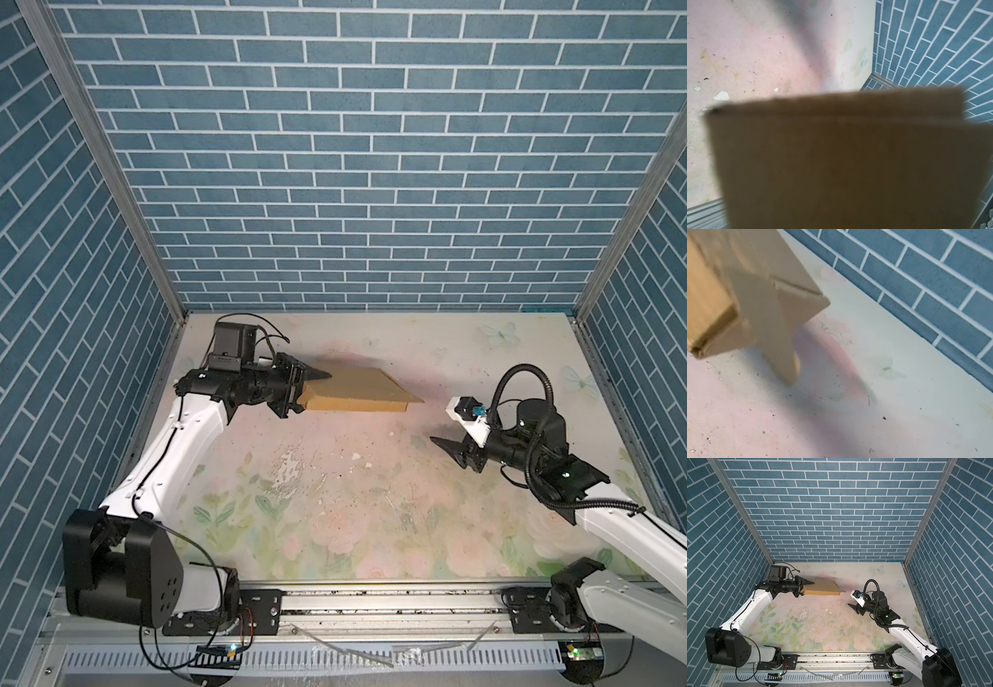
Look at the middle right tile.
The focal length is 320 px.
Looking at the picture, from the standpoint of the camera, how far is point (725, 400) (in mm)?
342

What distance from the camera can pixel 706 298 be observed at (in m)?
0.105

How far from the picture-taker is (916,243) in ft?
1.974

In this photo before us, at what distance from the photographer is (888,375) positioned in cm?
48.4

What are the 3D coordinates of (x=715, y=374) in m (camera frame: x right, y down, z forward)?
(-0.149, 0.035, 0.364)

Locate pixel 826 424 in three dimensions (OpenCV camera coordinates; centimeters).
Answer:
(-1.7, 8.8, 37.7)

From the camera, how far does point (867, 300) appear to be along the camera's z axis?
62.2cm

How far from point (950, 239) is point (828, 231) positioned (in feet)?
0.790

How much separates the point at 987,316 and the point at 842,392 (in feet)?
0.841

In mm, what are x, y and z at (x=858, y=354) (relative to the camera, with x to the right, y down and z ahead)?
(20, 17, 496)

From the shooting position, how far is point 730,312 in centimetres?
10.5

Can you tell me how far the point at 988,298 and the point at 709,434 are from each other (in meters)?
0.437

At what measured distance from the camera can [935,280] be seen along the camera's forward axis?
0.595m

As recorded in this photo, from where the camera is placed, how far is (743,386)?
0.368 metres

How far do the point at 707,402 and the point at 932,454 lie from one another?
0.866ft

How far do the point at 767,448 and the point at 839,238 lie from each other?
47.9 cm

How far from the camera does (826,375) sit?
43.7 cm
